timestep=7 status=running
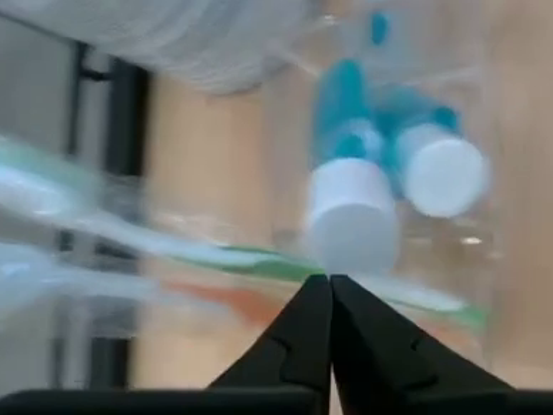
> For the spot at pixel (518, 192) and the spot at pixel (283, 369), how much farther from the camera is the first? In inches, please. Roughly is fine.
5
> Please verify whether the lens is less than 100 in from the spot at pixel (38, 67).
yes
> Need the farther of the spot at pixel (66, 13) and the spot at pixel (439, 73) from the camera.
spot at pixel (439, 73)
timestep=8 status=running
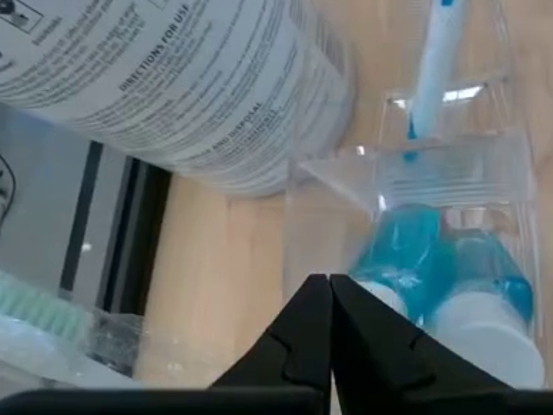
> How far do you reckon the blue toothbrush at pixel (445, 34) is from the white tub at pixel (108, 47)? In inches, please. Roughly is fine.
4
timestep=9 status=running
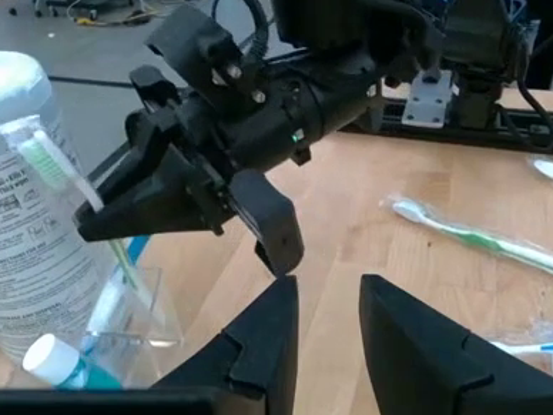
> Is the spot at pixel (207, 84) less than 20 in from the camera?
yes
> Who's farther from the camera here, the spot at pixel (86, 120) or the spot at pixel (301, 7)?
spot at pixel (86, 120)
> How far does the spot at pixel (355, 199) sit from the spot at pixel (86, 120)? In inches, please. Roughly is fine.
97
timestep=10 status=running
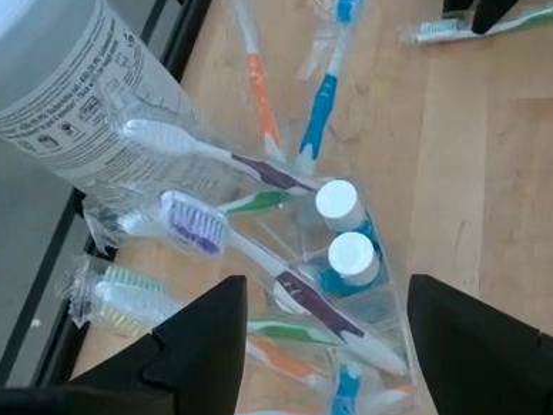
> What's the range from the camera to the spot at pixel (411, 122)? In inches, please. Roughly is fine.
14
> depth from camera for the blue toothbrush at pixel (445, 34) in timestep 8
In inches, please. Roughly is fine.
5
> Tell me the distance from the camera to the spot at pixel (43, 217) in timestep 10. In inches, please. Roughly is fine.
71
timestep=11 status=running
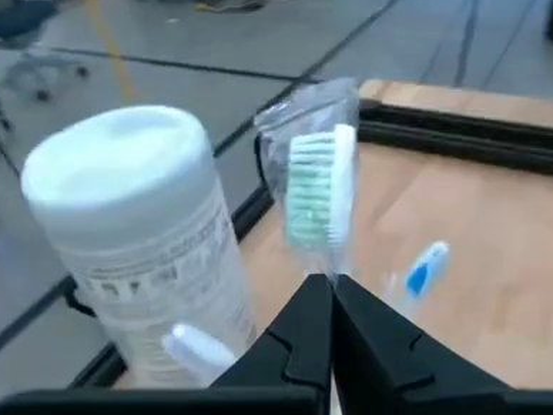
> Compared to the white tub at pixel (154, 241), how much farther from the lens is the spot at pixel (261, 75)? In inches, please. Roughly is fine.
106
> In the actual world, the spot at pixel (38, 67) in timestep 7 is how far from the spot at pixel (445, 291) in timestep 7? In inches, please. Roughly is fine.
72
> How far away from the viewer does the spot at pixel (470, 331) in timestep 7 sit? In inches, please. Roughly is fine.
8
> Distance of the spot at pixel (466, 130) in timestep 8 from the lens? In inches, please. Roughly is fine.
8
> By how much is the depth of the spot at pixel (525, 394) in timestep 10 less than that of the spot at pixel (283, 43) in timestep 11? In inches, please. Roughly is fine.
128
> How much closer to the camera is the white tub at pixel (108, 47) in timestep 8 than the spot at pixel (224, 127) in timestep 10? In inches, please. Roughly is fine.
12
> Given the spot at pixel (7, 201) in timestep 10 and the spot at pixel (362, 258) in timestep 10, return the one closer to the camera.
spot at pixel (362, 258) in timestep 10
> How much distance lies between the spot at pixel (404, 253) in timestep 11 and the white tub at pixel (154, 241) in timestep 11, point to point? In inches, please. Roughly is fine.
11
